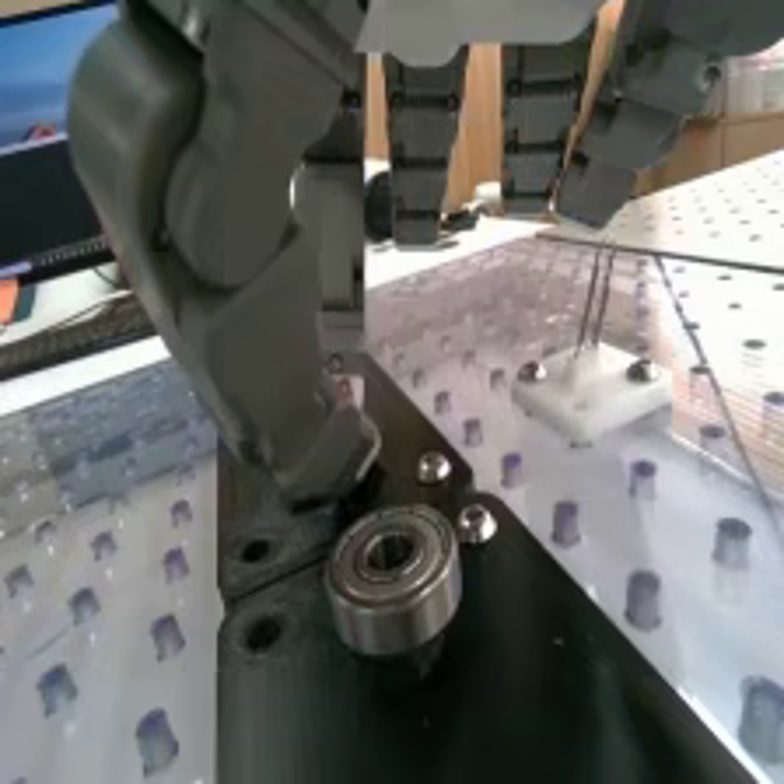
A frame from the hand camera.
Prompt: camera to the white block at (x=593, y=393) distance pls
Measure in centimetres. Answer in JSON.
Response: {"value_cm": 15.3}

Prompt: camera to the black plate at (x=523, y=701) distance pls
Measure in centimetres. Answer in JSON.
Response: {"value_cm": 7.6}

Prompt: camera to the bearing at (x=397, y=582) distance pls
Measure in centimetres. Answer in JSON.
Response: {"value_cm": 8.0}

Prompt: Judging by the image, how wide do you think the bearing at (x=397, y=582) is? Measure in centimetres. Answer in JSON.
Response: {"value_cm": 2.3}

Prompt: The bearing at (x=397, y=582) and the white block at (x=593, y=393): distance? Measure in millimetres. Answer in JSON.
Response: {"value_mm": 99}

